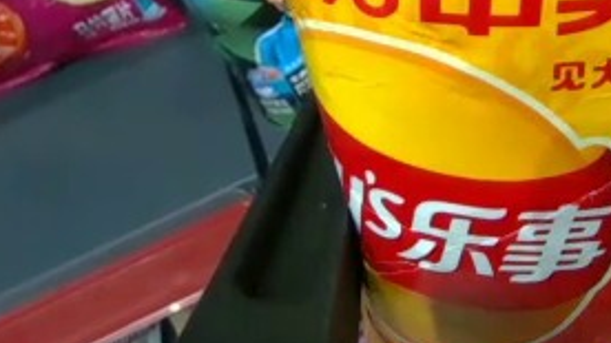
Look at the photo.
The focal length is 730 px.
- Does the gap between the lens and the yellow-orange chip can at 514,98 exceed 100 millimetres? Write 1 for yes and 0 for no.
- 0
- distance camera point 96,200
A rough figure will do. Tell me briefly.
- Maybe 427 millimetres.
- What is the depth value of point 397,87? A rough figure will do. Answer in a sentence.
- Its depth is about 70 millimetres.
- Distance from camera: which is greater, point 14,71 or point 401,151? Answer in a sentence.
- Point 14,71 sits farther back.
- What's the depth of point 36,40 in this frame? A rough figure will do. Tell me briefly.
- Approximately 485 millimetres.
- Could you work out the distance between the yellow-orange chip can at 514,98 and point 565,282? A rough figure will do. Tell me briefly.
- About 27 millimetres.
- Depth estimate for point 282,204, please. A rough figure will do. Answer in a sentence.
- It's roughly 92 millimetres from the lens.
